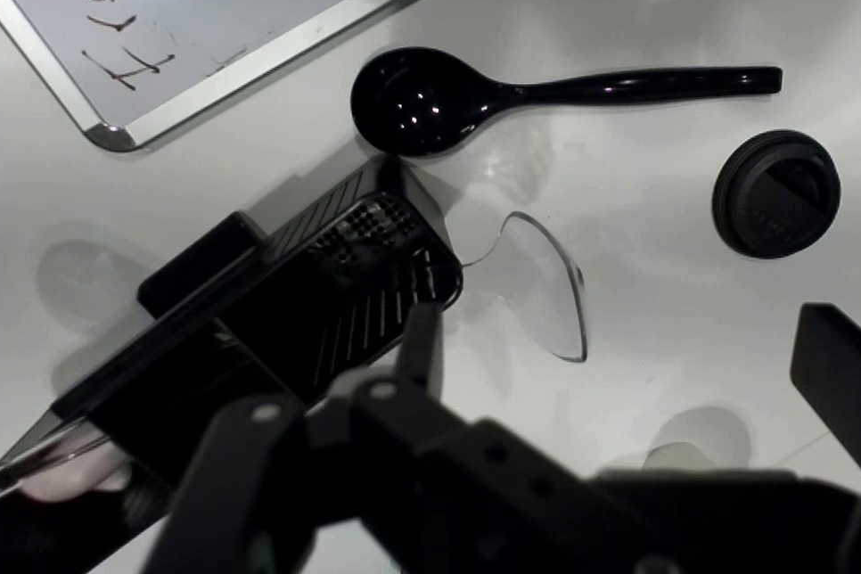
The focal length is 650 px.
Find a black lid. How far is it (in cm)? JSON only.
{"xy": [775, 205], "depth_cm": 39.5}
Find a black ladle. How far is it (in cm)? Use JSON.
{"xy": [422, 100], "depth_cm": 34.9}
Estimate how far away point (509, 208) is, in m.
0.390
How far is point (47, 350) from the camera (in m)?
0.377
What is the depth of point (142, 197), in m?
0.361
